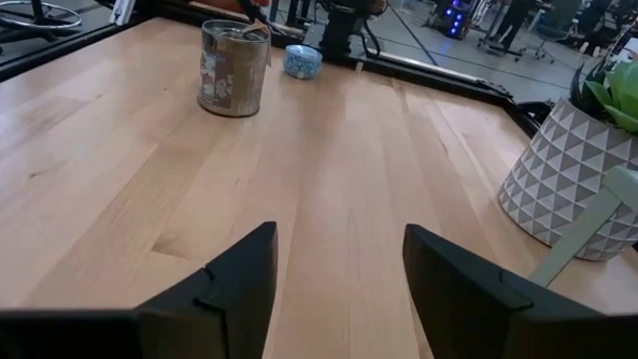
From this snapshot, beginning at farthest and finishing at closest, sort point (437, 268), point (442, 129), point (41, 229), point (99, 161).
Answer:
point (442, 129) → point (99, 161) → point (41, 229) → point (437, 268)

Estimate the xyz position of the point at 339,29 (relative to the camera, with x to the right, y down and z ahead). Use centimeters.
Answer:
(3.8, -28.6, 66.5)

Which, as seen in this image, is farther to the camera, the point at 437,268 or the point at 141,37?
the point at 141,37

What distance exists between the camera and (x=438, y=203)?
1.235ft

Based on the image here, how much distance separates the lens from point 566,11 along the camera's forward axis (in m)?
4.180

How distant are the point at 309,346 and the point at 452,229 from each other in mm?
197

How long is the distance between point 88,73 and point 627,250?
2.160ft

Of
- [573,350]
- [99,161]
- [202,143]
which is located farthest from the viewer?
[202,143]

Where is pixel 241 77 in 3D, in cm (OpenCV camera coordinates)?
(-8.7, -11.3, 38.8)

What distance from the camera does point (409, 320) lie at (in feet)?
0.808

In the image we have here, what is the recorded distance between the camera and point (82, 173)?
0.921 ft

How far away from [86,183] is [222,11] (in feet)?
1.855

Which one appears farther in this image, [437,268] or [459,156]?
[459,156]

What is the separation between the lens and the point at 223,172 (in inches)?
12.90

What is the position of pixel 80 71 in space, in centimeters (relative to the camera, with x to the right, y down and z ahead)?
(-29.3, -13.2, 41.8)

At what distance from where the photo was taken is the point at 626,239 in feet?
1.096

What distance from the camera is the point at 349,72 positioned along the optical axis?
2.186 ft

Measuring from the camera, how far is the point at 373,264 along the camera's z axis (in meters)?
0.281

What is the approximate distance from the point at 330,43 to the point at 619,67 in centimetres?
47.0

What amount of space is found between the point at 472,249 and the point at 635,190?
0.512ft

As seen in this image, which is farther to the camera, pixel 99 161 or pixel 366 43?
pixel 366 43

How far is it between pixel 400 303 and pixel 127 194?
22.7 centimetres

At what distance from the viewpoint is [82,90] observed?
382 mm
